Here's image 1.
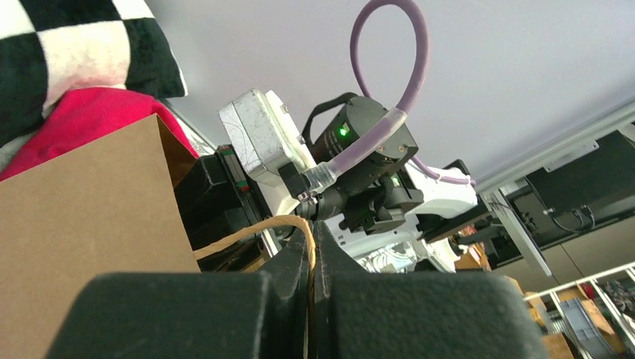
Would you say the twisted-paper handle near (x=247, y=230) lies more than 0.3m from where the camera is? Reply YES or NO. NO
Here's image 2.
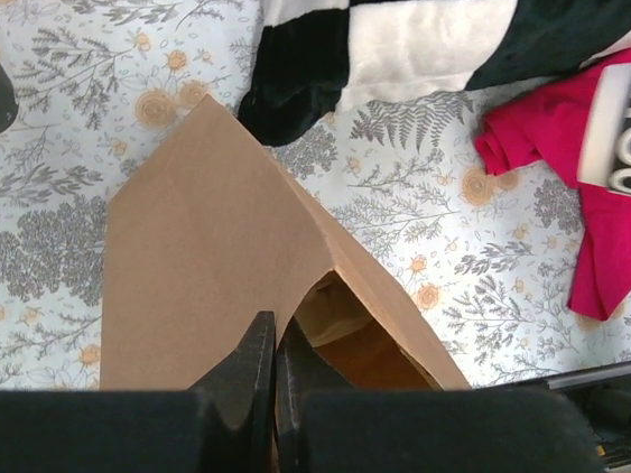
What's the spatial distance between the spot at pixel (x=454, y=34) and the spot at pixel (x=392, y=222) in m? 0.199m
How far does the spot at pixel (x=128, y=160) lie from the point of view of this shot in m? 0.467m
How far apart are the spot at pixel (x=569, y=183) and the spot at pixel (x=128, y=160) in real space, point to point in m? 0.511m
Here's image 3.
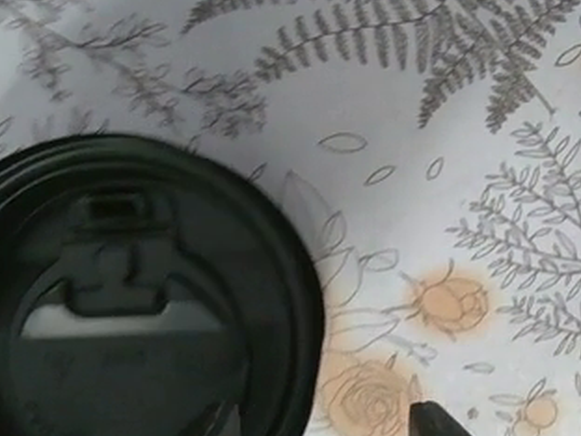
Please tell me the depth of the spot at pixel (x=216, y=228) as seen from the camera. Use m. 0.185m
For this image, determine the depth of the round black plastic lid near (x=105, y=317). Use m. 0.188m
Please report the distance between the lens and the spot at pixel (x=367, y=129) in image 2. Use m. 0.538m
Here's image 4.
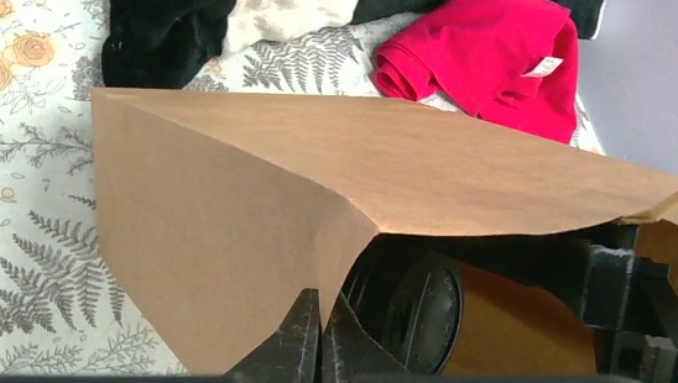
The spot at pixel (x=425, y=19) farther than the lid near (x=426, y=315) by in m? 0.342m
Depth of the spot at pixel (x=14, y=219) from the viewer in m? 0.363m
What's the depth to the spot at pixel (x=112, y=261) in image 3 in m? 0.186m
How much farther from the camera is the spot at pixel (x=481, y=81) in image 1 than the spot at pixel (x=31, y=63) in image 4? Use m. 0.236m
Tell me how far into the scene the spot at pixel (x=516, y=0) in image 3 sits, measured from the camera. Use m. 0.211m
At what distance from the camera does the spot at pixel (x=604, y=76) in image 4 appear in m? 0.831m
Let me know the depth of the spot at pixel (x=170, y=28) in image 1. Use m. 0.670m
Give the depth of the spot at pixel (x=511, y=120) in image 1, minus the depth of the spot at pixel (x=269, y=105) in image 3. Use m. 0.451m
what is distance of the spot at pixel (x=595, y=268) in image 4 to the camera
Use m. 0.143m
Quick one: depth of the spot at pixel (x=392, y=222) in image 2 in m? 0.544m
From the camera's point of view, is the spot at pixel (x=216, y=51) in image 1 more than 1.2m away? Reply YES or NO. NO
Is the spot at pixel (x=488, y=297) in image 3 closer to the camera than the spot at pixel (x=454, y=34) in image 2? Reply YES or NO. YES
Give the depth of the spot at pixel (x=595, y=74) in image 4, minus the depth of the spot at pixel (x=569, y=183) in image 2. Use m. 0.237m
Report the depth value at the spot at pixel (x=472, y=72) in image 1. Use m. 0.631m
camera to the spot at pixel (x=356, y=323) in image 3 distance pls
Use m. 0.231m
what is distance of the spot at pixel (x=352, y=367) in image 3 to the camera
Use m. 0.234m
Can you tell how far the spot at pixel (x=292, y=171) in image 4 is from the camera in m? 0.145m
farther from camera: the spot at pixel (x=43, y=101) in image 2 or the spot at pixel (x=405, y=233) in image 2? the spot at pixel (x=405, y=233) in image 2
